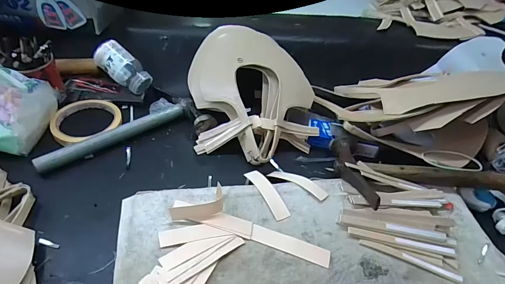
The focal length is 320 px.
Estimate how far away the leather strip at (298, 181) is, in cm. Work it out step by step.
Opposite edges: (274, 171), (327, 196)
Physical span ≈ 7.5 cm
Span in the image = sqrt((327 - 274)^2 + (196 - 171)^2) = 59 px
Depth = focal length * physical span / span in the image = 320 * 7.5 / 59 = 40.7 cm
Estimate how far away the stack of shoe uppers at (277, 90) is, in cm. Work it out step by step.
Opposite edges: (252, 28), (253, 165)
Physical span ≈ 21.5 cm
Span in the image = sqrt((253 - 252)^2 + (165 - 28)^2) = 137 px
Depth = focal length * physical span / span in the image = 320 * 21.5 / 137 = 50.2 cm
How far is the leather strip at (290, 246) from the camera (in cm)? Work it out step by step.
Opposite edges: (252, 230), (330, 260)
Physical span ≈ 8.7 cm
Span in the image = sqrt((330 - 252)^2 + (260 - 230)^2) = 84 px
Depth = focal length * physical span / span in the image = 320 * 8.7 / 84 = 33.1 cm
